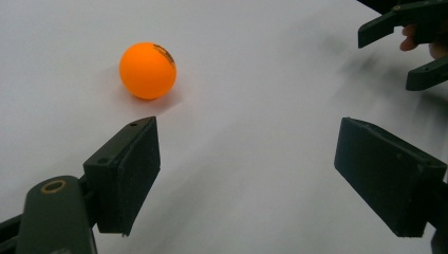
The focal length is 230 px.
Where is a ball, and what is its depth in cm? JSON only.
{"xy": [147, 70], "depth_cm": 15.4}
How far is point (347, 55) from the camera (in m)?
0.296
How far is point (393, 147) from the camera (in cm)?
7.4
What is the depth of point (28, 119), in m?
0.148
